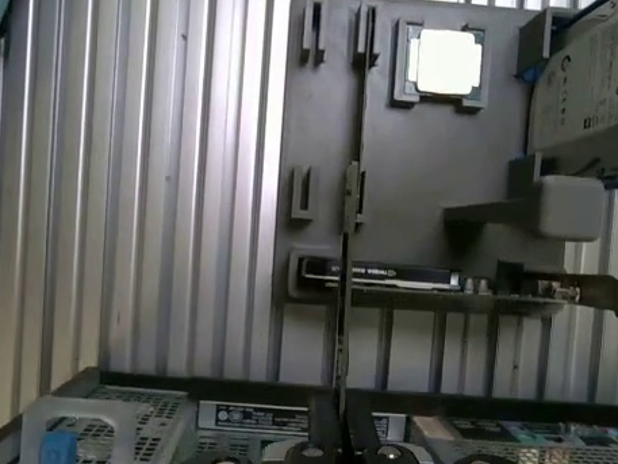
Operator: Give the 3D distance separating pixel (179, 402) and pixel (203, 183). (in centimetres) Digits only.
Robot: 15.0
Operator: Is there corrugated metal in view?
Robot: Yes, behind the holders.
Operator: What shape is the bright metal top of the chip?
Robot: It is roughly square with rounded corners.
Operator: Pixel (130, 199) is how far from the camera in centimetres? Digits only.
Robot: 36.8
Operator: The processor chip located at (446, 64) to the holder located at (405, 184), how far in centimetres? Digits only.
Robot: 8.5
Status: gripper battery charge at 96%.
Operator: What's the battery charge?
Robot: The gripper battery charge is 96%.
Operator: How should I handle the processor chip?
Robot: Hold it gently by its edges and avoid touching the contacts underneath.
